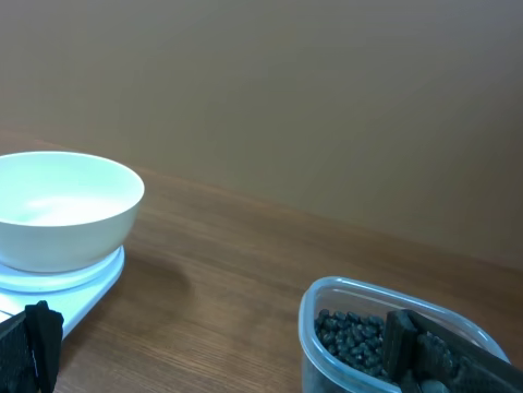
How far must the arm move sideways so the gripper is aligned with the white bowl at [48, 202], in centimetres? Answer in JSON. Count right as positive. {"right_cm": -20.2}
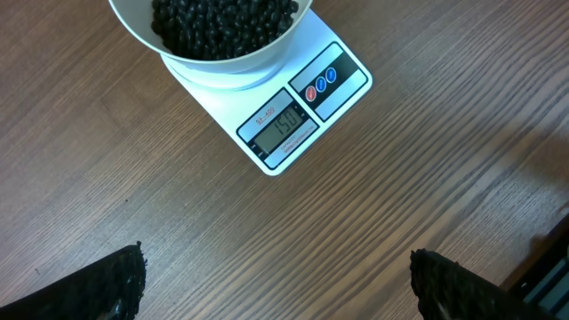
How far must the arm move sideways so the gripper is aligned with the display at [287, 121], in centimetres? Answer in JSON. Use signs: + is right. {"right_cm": 0.2}
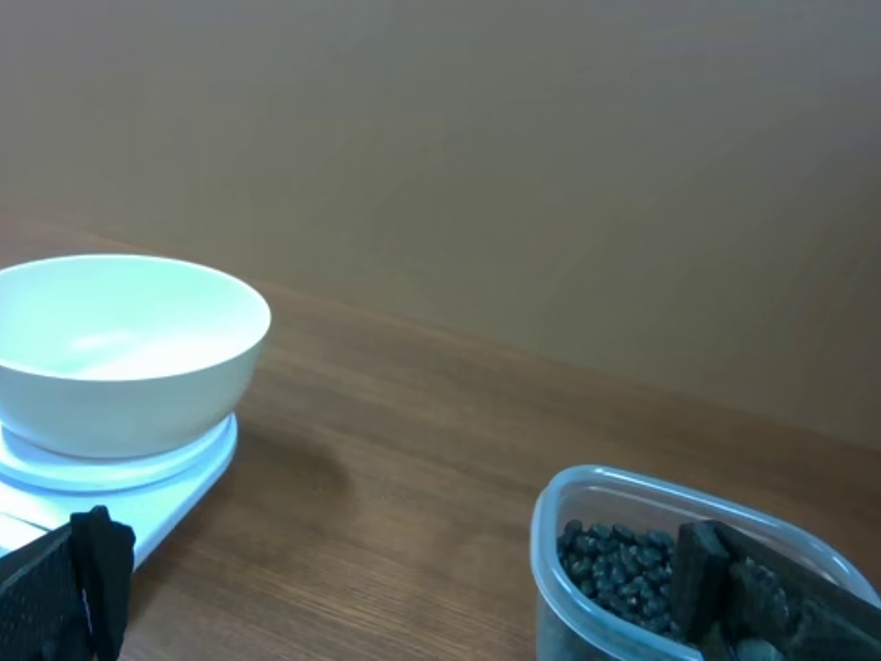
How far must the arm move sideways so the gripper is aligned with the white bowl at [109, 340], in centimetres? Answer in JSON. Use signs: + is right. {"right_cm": -20.2}
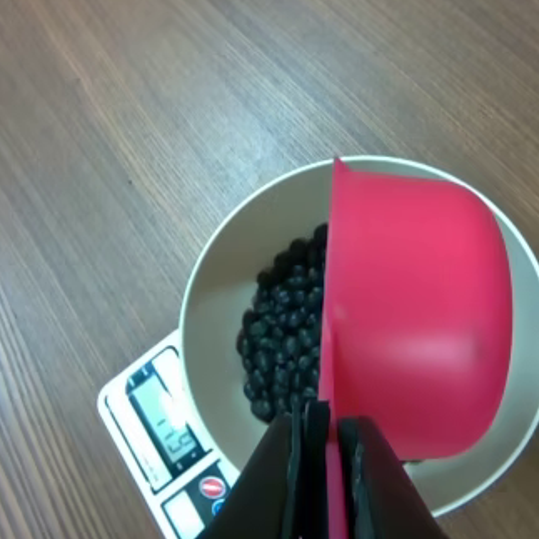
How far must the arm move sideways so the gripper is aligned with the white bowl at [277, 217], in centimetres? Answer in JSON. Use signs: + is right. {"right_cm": -2.7}
